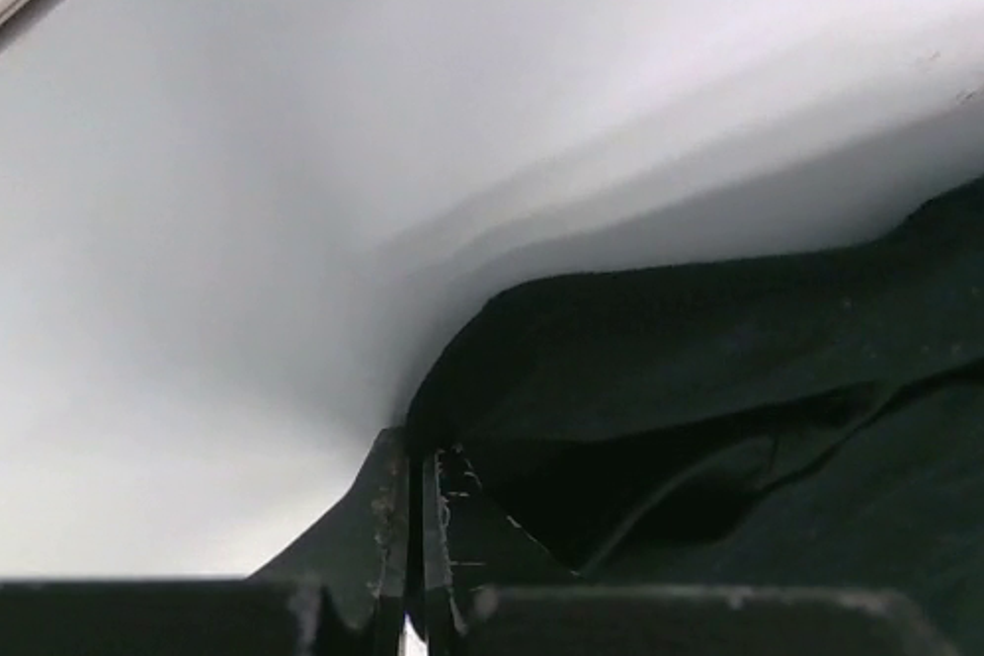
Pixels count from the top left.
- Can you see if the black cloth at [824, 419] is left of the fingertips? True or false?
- false
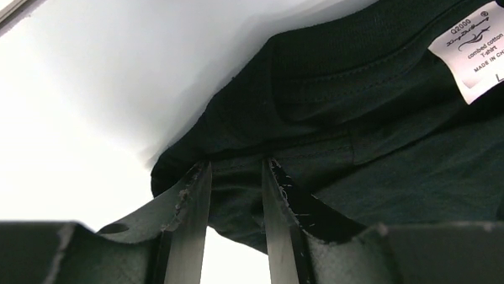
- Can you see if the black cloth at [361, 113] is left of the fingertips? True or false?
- false
